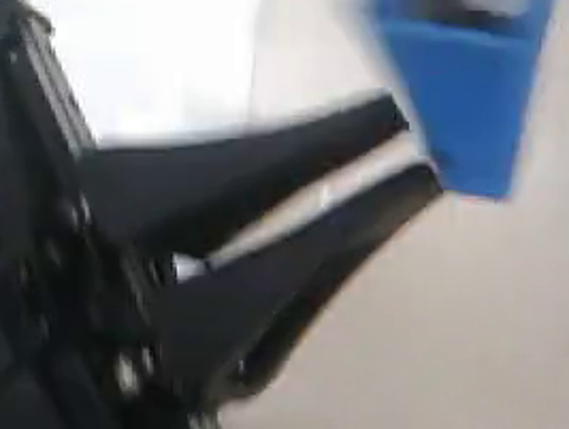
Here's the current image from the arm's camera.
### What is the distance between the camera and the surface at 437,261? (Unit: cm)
I'd estimate 46.0cm.

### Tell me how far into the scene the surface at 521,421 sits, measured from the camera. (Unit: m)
Looks like 0.365m.

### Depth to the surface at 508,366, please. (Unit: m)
Its depth is about 0.379m.

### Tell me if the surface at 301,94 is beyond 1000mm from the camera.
no

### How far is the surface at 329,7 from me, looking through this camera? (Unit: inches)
That's 27.3in.

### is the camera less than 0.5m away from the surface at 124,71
no

